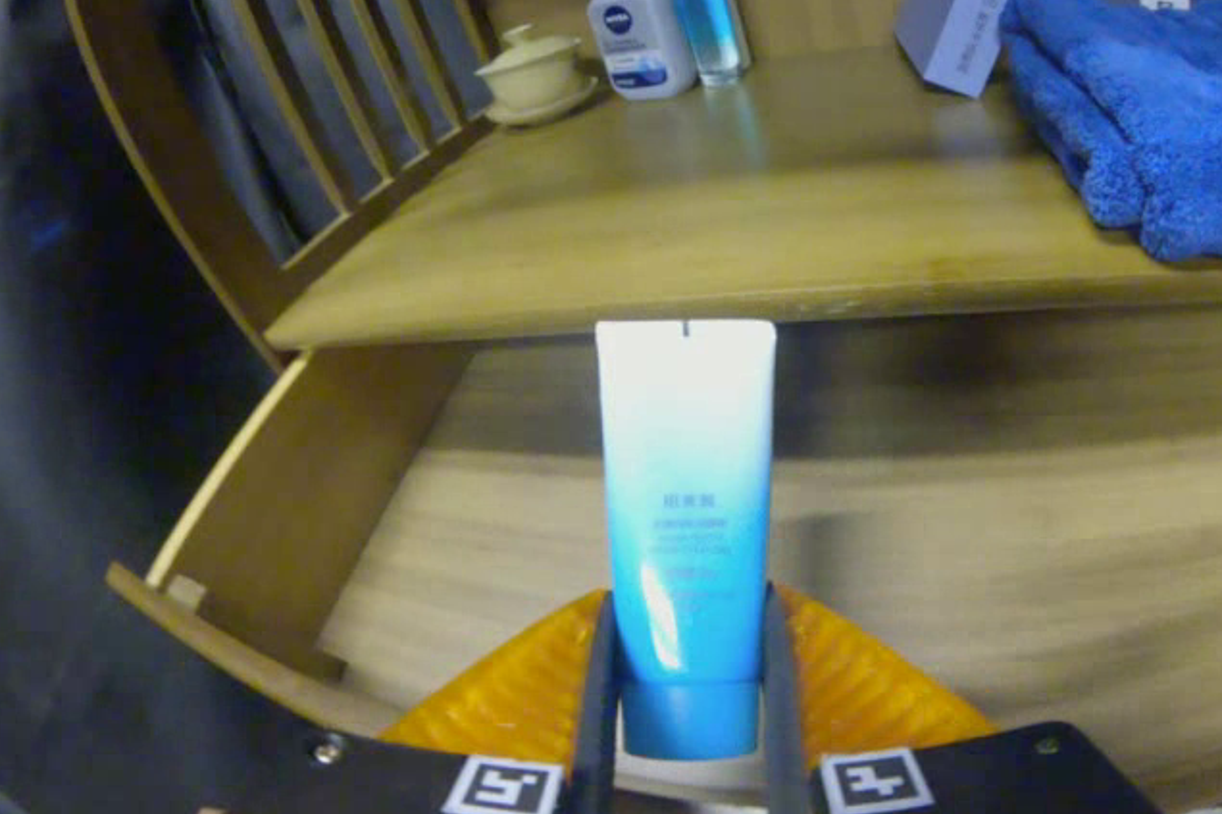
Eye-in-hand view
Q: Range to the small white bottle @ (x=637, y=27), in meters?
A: 0.353
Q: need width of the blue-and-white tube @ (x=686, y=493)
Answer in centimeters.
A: 3.2
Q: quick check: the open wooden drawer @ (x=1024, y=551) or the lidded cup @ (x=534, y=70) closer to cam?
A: open wooden drawer
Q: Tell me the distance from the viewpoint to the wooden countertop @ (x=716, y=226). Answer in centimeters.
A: 23.0
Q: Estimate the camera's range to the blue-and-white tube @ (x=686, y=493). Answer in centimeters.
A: 12.3
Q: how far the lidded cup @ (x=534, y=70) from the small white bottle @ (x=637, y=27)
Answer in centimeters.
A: 8.0
